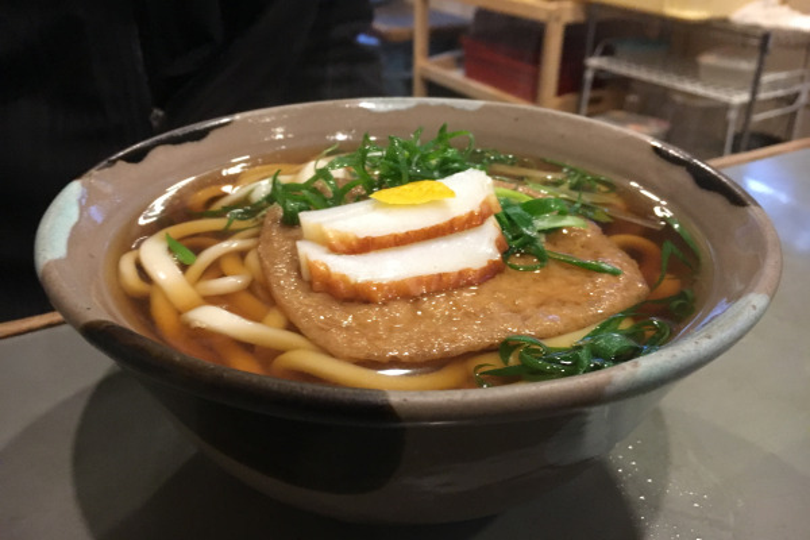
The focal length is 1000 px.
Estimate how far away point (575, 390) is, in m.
0.217
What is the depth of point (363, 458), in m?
0.228
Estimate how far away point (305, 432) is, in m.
0.225
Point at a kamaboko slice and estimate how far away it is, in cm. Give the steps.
Pixel: (405, 265)
Opposite edges: (303, 276), (505, 249)
Apparent span = sqrt((505 - 303)**2 + (276 - 249)**2) = 204 px
True span ~ 6.2 cm
Depth = focal length * true span / apparent span = 1000 * 6.2 / 204 = 30.4 cm
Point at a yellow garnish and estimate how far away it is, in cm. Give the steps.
Pixel: (415, 193)
Opposite edges: (371, 196), (452, 191)
Apparent span = sqrt((452 - 371)**2 + (196 - 191)**2) = 81 px
True span ~ 2.5 cm
Depth = focal length * true span / apparent span = 1000 * 2.5 / 81 = 30.9 cm
